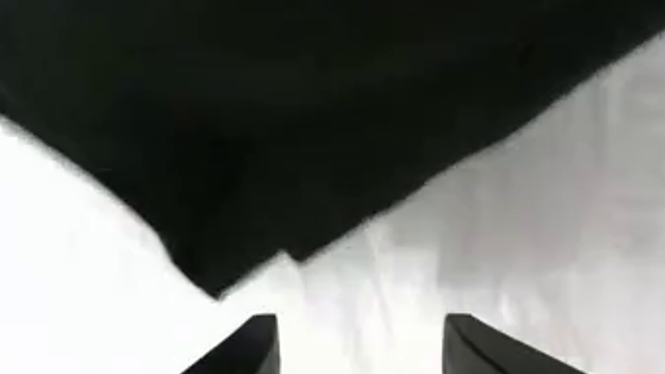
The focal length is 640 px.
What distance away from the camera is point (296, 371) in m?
0.165

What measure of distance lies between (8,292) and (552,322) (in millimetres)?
143

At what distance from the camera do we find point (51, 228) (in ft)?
0.523

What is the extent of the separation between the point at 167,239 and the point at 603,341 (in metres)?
0.110

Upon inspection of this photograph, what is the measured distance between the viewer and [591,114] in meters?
0.138

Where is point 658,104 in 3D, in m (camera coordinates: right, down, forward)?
(0.068, -0.017, 0.136)

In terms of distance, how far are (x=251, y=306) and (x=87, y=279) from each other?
4.4 cm

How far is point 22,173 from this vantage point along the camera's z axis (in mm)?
155

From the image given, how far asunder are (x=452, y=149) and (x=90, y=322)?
0.105 metres

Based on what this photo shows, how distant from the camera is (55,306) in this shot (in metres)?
0.167

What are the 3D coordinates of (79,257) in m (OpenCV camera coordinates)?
(-0.066, 0.018, 0.161)

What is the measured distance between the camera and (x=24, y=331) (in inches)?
6.70

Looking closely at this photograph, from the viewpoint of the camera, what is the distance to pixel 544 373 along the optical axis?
8.2 centimetres

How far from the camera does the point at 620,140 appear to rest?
13.9 cm

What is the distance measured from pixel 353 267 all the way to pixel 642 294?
0.068 meters

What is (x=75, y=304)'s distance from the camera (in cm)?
16.6

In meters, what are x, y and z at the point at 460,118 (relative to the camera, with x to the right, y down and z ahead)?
(0.027, -0.015, 0.140)

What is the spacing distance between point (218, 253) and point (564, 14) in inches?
3.69
